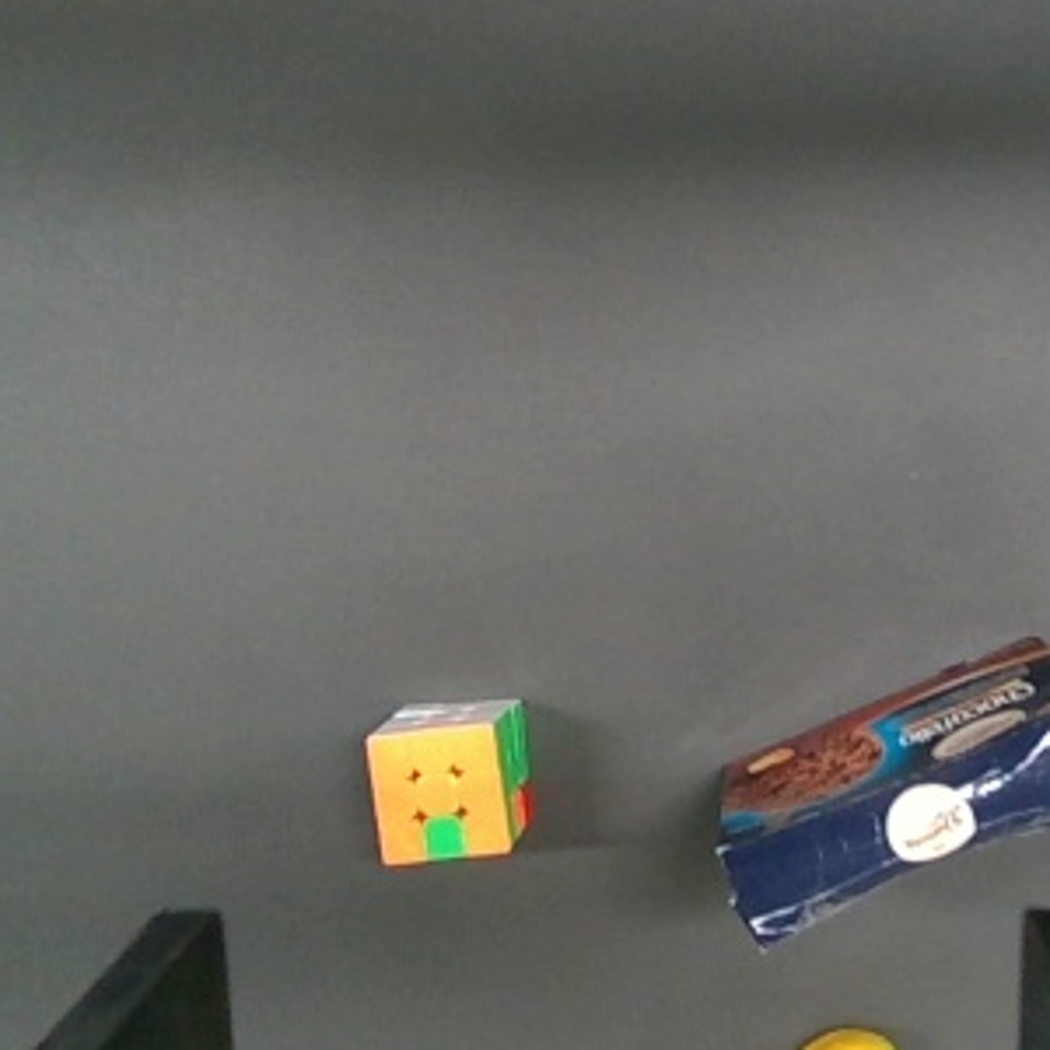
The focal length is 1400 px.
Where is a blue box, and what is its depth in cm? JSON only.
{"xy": [925, 789], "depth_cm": 52.8}
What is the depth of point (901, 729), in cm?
57.7
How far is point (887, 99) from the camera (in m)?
0.61
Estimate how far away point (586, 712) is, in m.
0.63
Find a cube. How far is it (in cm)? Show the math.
Location: (453, 789)
Opposite edges: (372, 791), (528, 775)
Apparent size = √((528 − 372)² + (791 − 775)²) = 157 px
Actual size ≈ 6.5 cm
Distance from the camera = focal length × actual size / apparent size = 1400 × 6.5 / 157 = 58.0 cm
